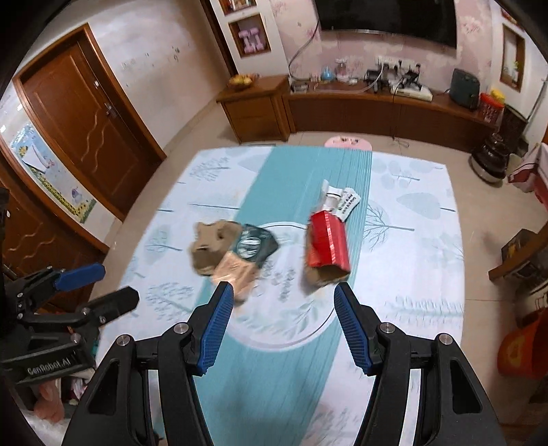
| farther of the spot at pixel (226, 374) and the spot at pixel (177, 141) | The spot at pixel (177, 141). |
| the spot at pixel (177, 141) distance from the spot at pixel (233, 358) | 99.5 in. |
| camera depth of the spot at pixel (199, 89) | 84.9 in. |
